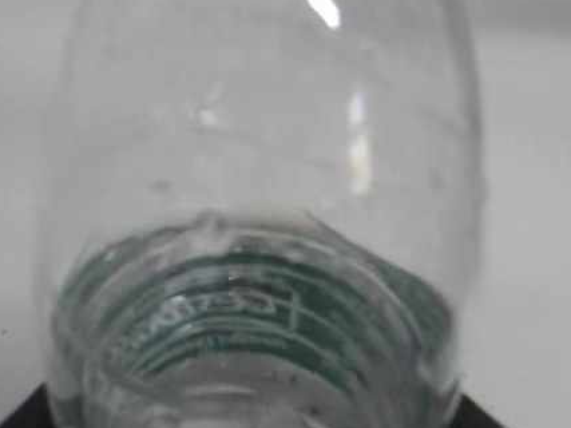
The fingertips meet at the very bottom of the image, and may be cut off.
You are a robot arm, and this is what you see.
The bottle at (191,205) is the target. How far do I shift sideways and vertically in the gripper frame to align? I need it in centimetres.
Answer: The in-plane displacement from the gripper axis to the bottle at (191,205) amounts to 2.0 centimetres to the left and 2.2 centimetres down.
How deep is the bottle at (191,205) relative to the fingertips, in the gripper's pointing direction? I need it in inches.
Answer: In the gripper's forward direction, the gap from the tips to the bottle at (191,205) measures 6.8 inches.
